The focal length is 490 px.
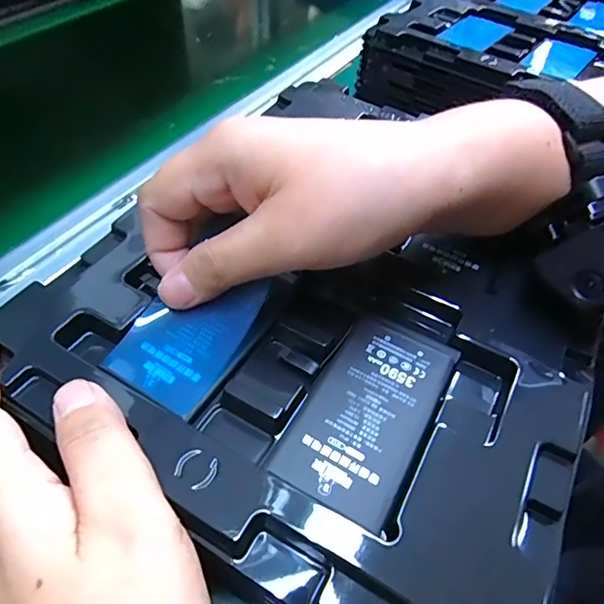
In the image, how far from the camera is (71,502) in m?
0.14

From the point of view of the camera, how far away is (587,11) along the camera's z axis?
0.48 metres

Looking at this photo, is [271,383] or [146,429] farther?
[271,383]

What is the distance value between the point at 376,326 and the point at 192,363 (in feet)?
0.26

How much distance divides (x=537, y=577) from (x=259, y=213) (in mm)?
143

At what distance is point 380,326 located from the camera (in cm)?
21.2

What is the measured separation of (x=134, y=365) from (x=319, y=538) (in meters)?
0.09

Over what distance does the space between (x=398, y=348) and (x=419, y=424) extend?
0.04m

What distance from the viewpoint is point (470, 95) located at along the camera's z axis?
0.39 meters

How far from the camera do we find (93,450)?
0.14 metres

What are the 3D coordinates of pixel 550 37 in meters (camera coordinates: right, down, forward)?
(0.219, -0.234, 0.430)

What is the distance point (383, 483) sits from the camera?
0.540 feet

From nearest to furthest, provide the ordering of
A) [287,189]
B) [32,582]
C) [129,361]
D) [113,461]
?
[32,582], [113,461], [287,189], [129,361]

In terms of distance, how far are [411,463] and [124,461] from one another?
9.5 cm

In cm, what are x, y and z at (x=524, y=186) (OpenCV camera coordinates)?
(8.9, -4.7, 19.6)

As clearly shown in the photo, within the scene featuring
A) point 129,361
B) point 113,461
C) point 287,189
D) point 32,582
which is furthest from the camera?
point 129,361

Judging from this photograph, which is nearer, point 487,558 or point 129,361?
point 487,558

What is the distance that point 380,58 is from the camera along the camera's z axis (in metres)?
0.41

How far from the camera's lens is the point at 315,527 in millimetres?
149

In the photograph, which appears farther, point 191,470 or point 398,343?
point 398,343

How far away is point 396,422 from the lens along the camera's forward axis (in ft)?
0.59

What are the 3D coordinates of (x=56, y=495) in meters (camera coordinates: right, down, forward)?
(-0.069, 0.054, 0.137)

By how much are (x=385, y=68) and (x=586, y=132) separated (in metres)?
0.26
